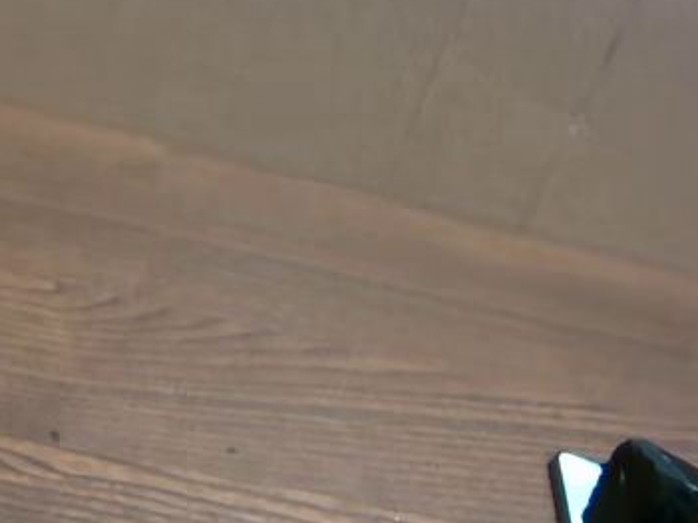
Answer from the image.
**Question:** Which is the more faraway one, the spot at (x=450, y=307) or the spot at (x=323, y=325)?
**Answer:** For the spot at (x=450, y=307) versus the spot at (x=323, y=325), the deeper object is the spot at (x=450, y=307).

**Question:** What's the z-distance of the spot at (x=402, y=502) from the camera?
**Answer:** Measured from the camera, the spot at (x=402, y=502) is 32.5 centimetres away.

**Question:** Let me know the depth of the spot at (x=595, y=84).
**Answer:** Along the camera's viewing axis, the spot at (x=595, y=84) is 61.1 centimetres out.

